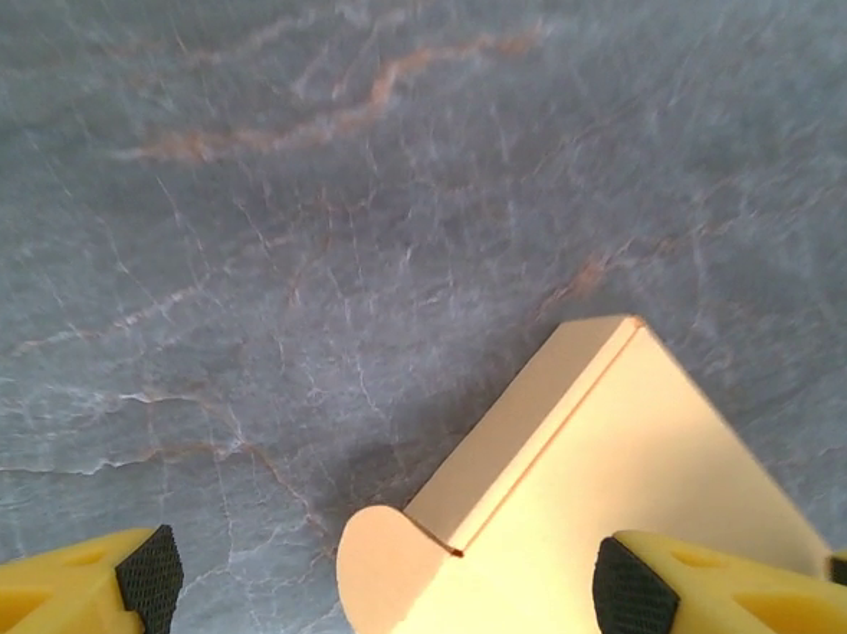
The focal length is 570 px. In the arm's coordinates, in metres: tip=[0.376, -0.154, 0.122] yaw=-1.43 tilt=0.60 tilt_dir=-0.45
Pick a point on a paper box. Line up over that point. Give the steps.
Paper box: pixel (617, 473)
Where the gripper would land: (277, 457)
Gap right in the picture: about 0.102 m
Gap up in the picture: about -0.004 m
Picture right, in the arm's axes = (cos(yaw), sin(yaw)) = (cos(-1.43), sin(-1.43)) = (0.140, -0.990)
Picture up, in the arm's axes = (-sin(yaw), cos(yaw)) = (0.990, 0.140)
Move = gap right * picture right + gap up * picture up = 0.102 * (0.140, -0.990) + (-0.004) * (0.990, 0.140) = (0.010, -0.102) m
New position = tip + move = (0.376, -0.154) + (0.010, -0.102) = (0.386, -0.256) m
Distance to move = sqrt(0.010^2 + (-0.102)^2) = 0.102 m
Lined up already (within 0.02 m)? 0.102 >= 0.02, so no
